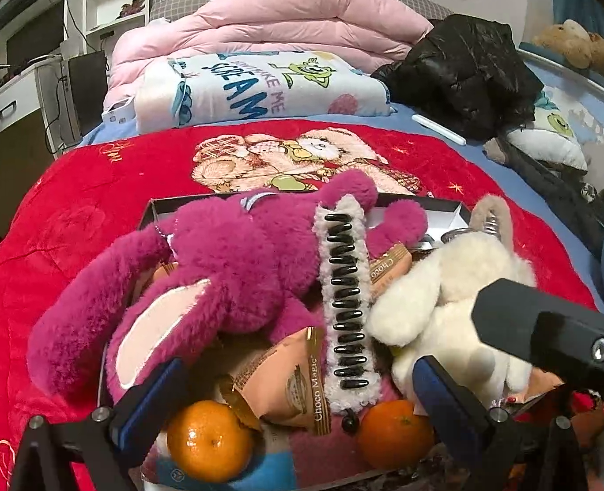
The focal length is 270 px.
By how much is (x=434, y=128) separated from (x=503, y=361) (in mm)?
719

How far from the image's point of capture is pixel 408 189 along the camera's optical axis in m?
0.332

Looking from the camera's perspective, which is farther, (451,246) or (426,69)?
(426,69)

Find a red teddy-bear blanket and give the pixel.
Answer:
(55, 220)

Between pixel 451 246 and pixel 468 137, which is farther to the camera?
pixel 468 137

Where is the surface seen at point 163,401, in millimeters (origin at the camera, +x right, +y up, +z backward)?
(-53, -57, -80)

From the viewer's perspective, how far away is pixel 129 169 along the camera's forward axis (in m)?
0.308

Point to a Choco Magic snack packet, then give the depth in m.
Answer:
(298, 384), 0.107 m

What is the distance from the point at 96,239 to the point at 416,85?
84.0 cm

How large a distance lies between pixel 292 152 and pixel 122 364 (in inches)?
13.27

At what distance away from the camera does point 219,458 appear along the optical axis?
0.081 m

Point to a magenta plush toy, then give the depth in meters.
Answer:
(219, 274), 0.120 meters

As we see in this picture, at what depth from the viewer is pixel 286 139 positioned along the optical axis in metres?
0.408

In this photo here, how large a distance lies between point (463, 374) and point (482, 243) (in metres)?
0.069

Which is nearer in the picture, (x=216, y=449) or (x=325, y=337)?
(x=216, y=449)

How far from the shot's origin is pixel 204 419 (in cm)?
8.9

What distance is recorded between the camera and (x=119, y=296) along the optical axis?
109 millimetres

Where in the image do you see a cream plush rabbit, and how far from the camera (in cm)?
(443, 309), 12.1 cm

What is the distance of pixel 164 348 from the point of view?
0.099 metres

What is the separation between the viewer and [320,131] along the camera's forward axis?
0.450 metres

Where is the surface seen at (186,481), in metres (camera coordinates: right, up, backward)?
(-0.058, -0.114, -0.086)
